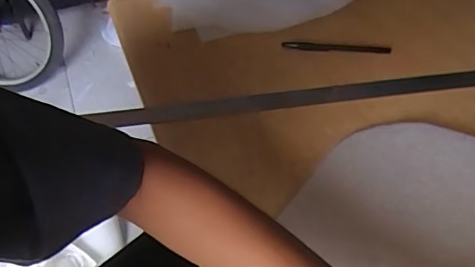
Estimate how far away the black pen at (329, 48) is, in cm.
65.3
